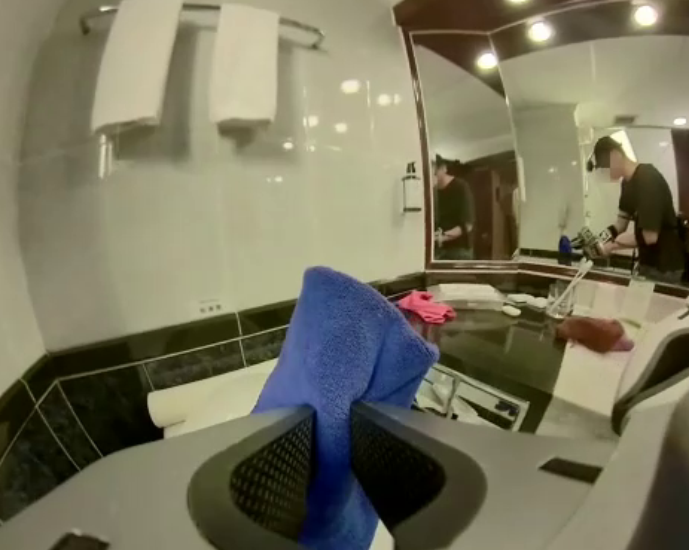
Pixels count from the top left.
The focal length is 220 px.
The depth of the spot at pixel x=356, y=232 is sixty-six centimetres.
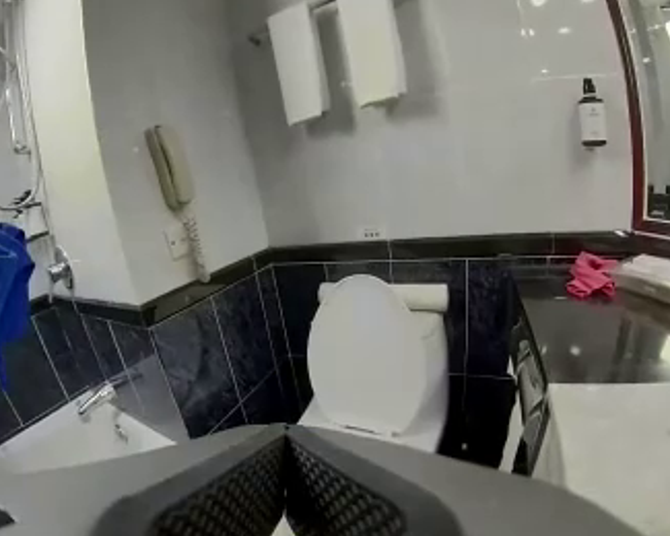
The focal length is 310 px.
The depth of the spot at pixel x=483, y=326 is ninety-three centimetres.
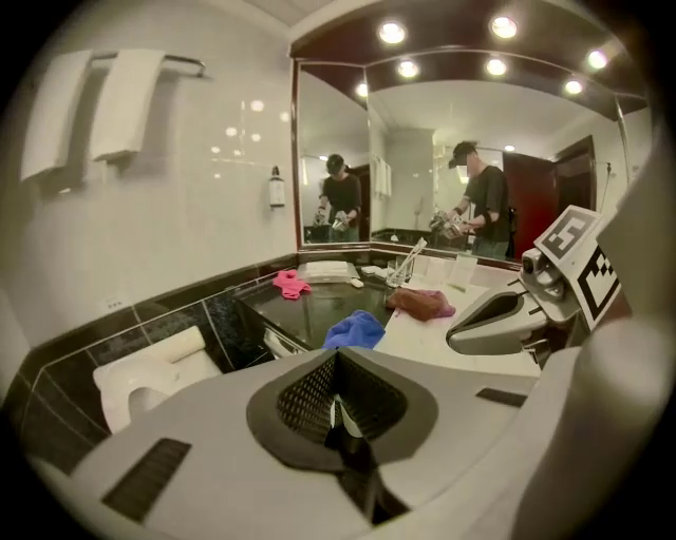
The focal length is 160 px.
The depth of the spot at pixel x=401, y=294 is forty-six centimetres.
